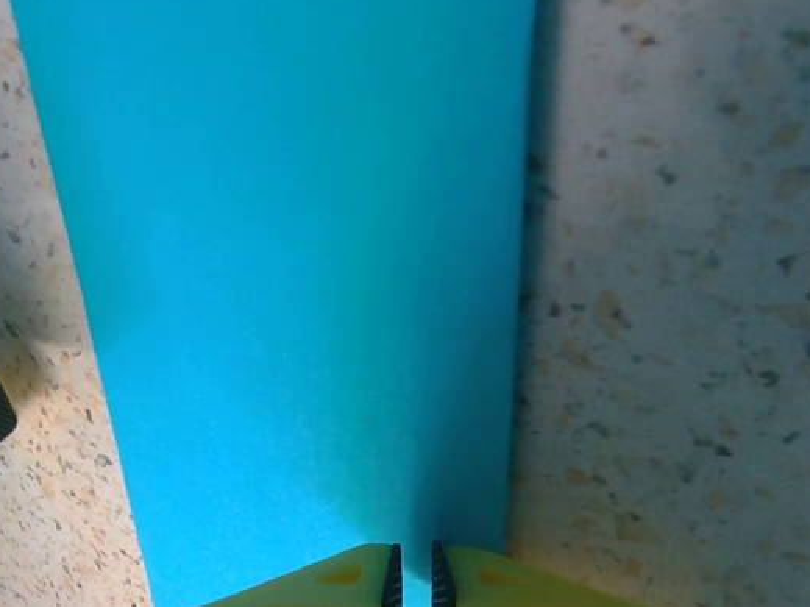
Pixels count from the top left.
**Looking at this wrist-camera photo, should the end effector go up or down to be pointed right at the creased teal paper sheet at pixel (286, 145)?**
up

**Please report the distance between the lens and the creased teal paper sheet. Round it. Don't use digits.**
nine centimetres

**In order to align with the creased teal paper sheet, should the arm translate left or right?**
left

